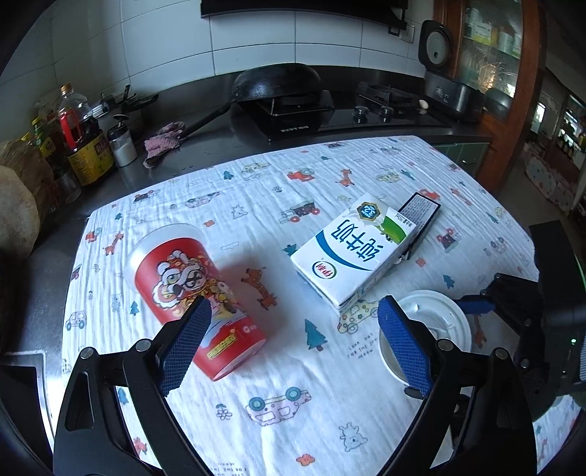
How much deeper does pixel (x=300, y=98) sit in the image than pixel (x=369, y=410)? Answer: 17.2 inches
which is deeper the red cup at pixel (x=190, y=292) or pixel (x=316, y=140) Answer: Pixel (x=316, y=140)
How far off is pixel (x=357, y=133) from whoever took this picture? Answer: 19.8 inches
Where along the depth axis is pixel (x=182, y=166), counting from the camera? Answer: 16.4 inches
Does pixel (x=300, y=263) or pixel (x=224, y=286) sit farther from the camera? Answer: Pixel (x=300, y=263)
